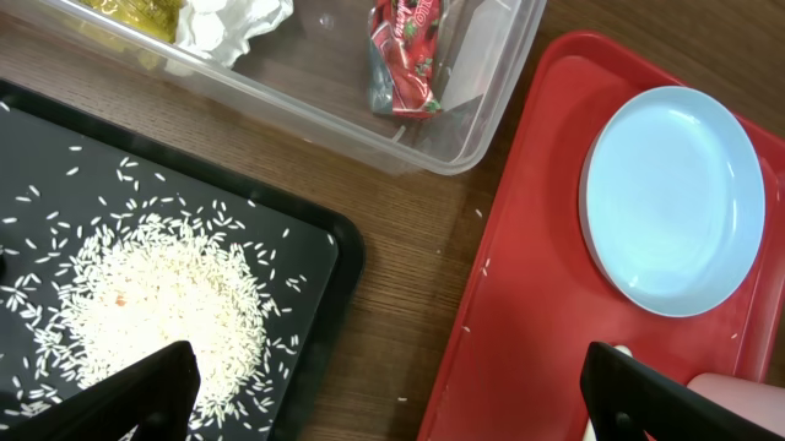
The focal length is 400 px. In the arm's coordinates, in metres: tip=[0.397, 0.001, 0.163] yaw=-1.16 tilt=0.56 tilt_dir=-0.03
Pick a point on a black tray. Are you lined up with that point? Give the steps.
Black tray: pixel (339, 261)
Going straight down, the gripper lands at: (324, 283)
Error right in the image ≈ 0.010 m
Error up in the image ≈ 0.014 m
Image right, in the arm's axes = (cos(yaw), sin(yaw)) = (cos(-1.16), sin(-1.16)) = (0.399, -0.917)
Image up, in the arm's axes = (-sin(yaw), cos(yaw)) = (0.917, 0.399)
Move = error right × image right + error up × image up = 0.010 × (0.399, -0.917) + 0.014 × (0.917, 0.399) = (0.017, -0.004) m
New position = tip + move = (0.397, 0.001) + (0.017, -0.004) = (0.414, -0.003) m
Distance to move = √(0.017² + (-0.004)²) = 0.017 m
Lined up (within 0.02 m)? 0.017 < 0.02, so yes
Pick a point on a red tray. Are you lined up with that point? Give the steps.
Red tray: pixel (541, 305)
Going straight down, the gripper lands at: (324, 283)
Error right in the image ≈ 0.165 m
Error up in the image ≈ -0.020 m
Image right, in the arm's axes = (cos(yaw), sin(yaw)) = (cos(-1.16), sin(-1.16)) = (0.399, -0.917)
Image up, in the arm's axes = (-sin(yaw), cos(yaw)) = (0.917, 0.399)
Move = error right × image right + error up × image up = 0.165 × (0.399, -0.917) + (-0.020) × (0.917, 0.399) = (0.047, -0.159) m
New position = tip + move = (0.397, 0.001) + (0.047, -0.159) = (0.444, -0.158) m
Distance to move = √(0.047² + (-0.159)²) = 0.166 m
Lined up (within 0.02 m)? 0.166 ≥ 0.02, so no
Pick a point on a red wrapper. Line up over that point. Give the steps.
Red wrapper: pixel (405, 18)
Going straight down, the gripper lands at: (324, 283)
Error right in the image ≈ 0.044 m
Error up in the image ≈ 0.168 m
Image right, in the arm's axes = (cos(yaw), sin(yaw)) = (cos(-1.16), sin(-1.16)) = (0.399, -0.917)
Image up, in the arm's axes = (-sin(yaw), cos(yaw)) = (0.917, 0.399)
Move = error right × image right + error up × image up = 0.044 × (0.399, -0.917) + 0.168 × (0.917, 0.399) = (0.172, 0.027) m
New position = tip + move = (0.397, 0.001) + (0.172, 0.027) = (0.569, 0.028) m
Distance to move = √(0.172² + 0.027²) = 0.174 m
Lined up before moving (within 0.02 m)? 0.174 ≥ 0.02, so no
